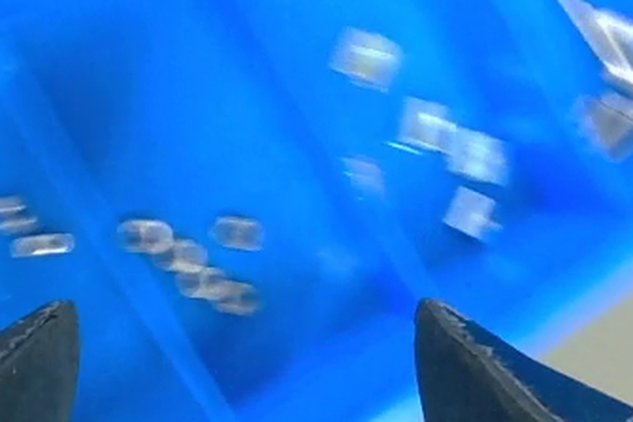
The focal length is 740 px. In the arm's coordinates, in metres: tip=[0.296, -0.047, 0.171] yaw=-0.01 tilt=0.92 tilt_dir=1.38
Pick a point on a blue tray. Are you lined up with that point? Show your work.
Blue tray: at (394, 38)
Spot straight below the gripper: (165, 281)
Gap right in the picture ≈ 0.097 m
Gap up in the picture ≈ 0.102 m
Picture right, in the arm's axes = (cos(yaw), sin(yaw)) = (cos(-0.01), sin(-0.01)) = (1.000, -0.010)
Picture up, in the arm's axes = (-sin(yaw), cos(yaw)) = (0.010, 1.000)
Move = gap right × picture right + gap up × picture up = 0.097 × (1.000, -0.010) + 0.102 × (0.010, 1.000) = (0.098, 0.101) m
Target = tip + move = (0.296, -0.047) + (0.098, 0.101) = (0.394, 0.054) m
Length of the move = √(0.098² + 0.101²) = 0.141 m
Lined up (within 0.02 m)? 0.141 ≥ 0.02, so no
